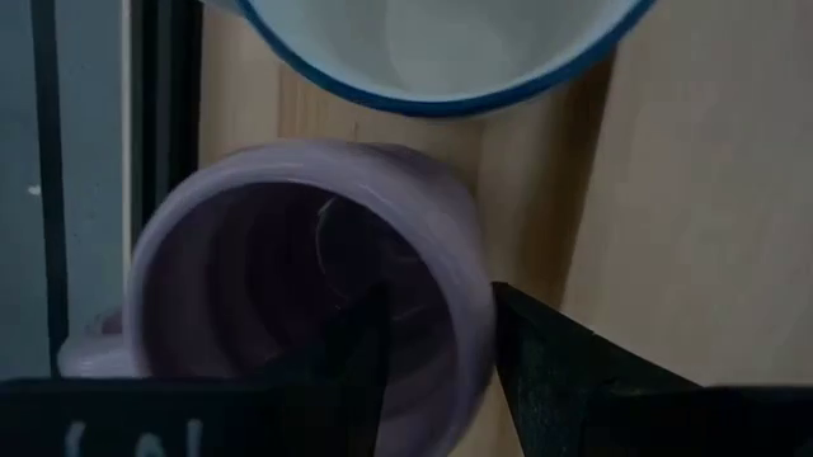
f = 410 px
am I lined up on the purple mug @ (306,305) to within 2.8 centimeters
No.
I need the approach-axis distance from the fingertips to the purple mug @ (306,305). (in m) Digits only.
0.028
